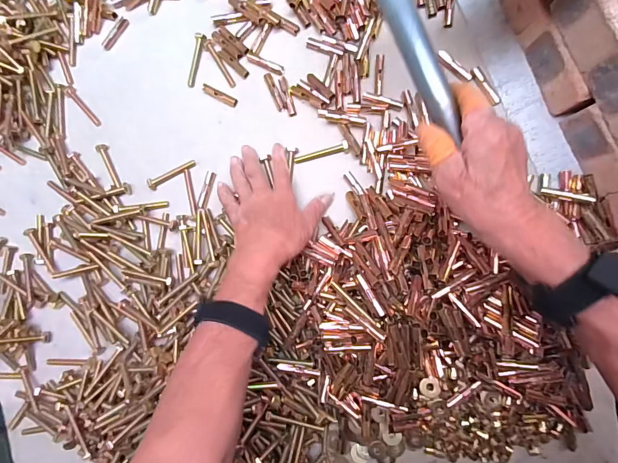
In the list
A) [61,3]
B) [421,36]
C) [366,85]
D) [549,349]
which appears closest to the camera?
[421,36]

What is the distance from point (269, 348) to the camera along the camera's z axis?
0.421 meters

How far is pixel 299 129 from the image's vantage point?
0.453m

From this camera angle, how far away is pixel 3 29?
457 mm

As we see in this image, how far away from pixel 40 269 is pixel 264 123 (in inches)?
13.99

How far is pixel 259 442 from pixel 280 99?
1.319 ft

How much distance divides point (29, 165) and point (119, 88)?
6.54 inches

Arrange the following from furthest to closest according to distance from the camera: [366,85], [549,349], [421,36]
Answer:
[366,85], [549,349], [421,36]

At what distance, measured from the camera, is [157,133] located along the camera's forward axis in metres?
0.476

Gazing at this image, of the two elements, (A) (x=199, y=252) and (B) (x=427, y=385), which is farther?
(A) (x=199, y=252)

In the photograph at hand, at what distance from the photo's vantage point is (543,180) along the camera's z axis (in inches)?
16.22

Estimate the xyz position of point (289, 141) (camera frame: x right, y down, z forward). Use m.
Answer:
(-0.025, -0.111, 0.452)

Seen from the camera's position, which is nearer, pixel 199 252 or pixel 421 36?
pixel 421 36

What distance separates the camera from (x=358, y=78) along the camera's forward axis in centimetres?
44.4

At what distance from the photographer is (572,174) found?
0.407 metres

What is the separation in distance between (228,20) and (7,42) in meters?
0.284

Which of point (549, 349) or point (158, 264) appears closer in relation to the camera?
point (549, 349)

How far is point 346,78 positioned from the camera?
1.459ft

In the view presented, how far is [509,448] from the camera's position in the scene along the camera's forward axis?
411mm

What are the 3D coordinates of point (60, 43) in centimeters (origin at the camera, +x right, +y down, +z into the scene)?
(-34.0, -25.9, 49.5)

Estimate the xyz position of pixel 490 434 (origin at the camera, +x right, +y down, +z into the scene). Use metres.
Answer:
(0.193, 0.217, 0.404)

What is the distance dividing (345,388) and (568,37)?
0.410m

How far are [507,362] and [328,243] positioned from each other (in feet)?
0.723
